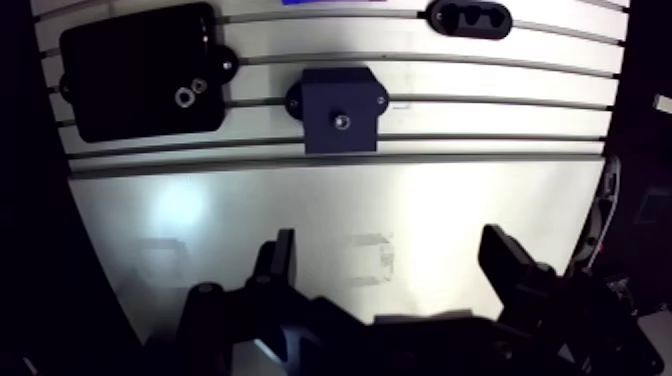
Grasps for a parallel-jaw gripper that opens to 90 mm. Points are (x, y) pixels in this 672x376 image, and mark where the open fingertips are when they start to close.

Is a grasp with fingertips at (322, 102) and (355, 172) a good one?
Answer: No

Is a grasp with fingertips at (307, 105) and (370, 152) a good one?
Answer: No

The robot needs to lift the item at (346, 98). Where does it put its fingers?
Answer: [[295, 111], [381, 109]]

